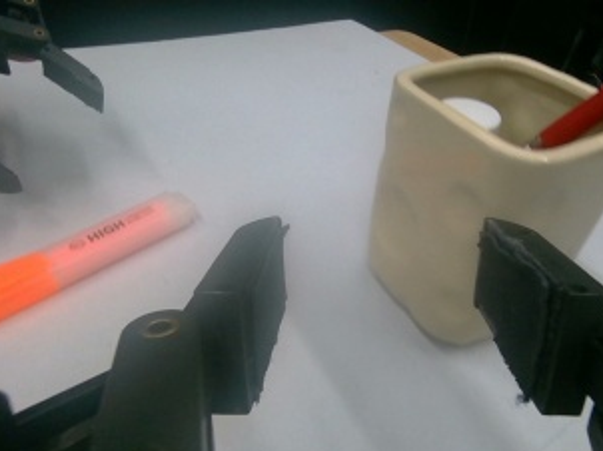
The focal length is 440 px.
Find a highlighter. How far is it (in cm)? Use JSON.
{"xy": [12, 284], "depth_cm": 19.8}
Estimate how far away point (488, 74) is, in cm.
20.3
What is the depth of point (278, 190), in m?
0.291
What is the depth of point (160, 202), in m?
0.248
